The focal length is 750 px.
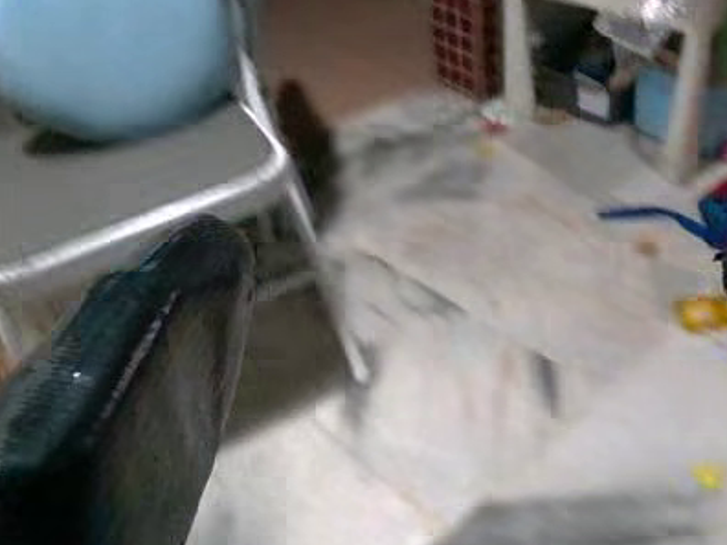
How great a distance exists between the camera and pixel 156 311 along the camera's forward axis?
0.074 meters

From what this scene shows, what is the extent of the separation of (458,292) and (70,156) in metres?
0.634

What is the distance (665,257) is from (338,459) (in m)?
0.650

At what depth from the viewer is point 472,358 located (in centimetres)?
115.7

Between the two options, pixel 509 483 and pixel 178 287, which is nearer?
pixel 178 287

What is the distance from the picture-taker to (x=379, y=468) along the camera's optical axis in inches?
41.13

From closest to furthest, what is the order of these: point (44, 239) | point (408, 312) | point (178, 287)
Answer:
point (178, 287)
point (44, 239)
point (408, 312)

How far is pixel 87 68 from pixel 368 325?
574mm

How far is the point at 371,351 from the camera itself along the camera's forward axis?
1202 millimetres

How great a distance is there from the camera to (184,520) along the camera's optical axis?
0.085 metres

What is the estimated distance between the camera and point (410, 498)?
39.47 inches

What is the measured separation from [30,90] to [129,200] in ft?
0.726

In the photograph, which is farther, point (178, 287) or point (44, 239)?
point (44, 239)

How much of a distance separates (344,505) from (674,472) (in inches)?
17.12

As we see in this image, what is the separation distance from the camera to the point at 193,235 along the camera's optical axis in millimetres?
89

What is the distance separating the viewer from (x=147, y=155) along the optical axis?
961 millimetres

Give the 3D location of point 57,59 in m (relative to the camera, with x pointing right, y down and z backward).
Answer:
(-0.384, -0.270, -0.954)

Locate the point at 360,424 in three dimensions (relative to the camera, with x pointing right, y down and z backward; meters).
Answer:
(-0.001, 0.218, -1.103)

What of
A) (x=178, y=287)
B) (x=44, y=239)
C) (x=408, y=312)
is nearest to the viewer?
(x=178, y=287)

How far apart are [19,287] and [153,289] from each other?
84.5 centimetres

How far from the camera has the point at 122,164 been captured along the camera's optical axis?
95.7 centimetres

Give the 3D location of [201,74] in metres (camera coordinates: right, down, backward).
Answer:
(-0.216, -0.266, -1.000)
